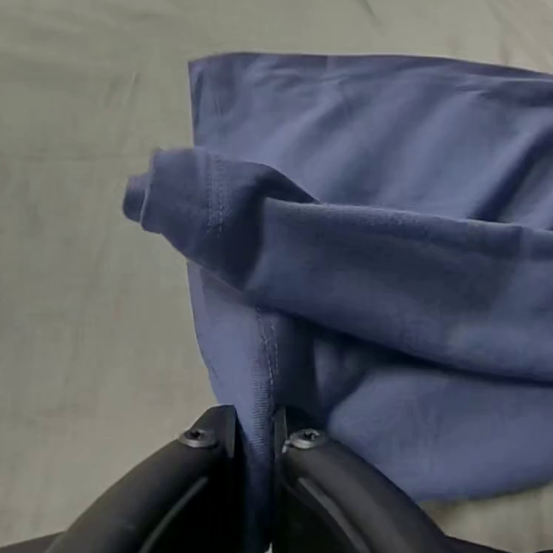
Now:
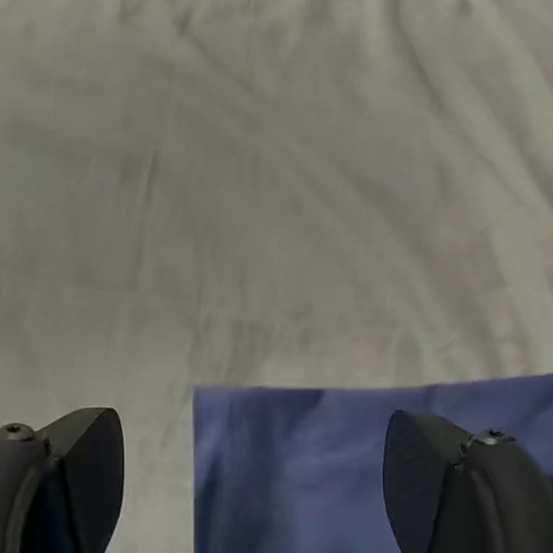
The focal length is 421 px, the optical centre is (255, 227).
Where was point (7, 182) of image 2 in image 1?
[18, 104]
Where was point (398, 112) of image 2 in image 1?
[344, 32]
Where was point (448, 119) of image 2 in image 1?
[390, 36]
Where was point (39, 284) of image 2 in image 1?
[45, 164]
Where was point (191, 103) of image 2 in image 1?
[167, 38]
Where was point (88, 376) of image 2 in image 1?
[83, 218]
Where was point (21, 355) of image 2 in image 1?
[29, 212]
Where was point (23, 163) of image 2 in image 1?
[30, 91]
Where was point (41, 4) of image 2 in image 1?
out of view
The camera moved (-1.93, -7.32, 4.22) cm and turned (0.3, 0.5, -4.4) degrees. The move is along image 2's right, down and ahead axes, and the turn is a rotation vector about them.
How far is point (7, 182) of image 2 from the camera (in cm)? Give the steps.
Same point in image 1: (18, 104)
Lens distortion: too large to triangulate
Depth ≈ 22.1 cm
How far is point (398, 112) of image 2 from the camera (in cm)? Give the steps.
Same point in image 1: (344, 32)
Lens distortion: too large to triangulate
Depth ≈ 28.8 cm
